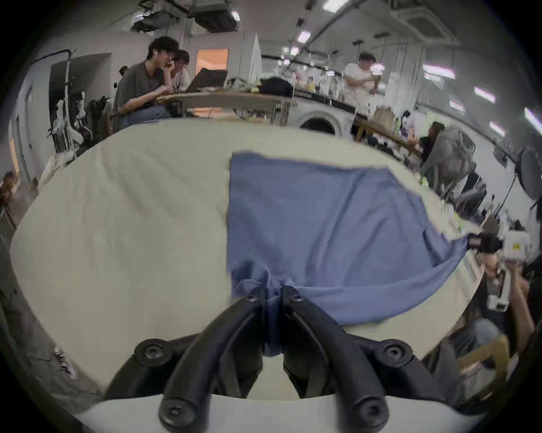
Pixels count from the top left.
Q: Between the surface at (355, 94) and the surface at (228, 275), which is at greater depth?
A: surface at (355, 94)
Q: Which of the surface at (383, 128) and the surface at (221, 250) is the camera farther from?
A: surface at (383, 128)
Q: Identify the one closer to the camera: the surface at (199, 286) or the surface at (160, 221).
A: surface at (199, 286)
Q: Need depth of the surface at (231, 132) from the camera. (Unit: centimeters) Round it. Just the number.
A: 60
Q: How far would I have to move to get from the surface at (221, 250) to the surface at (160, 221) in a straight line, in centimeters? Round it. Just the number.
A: 11
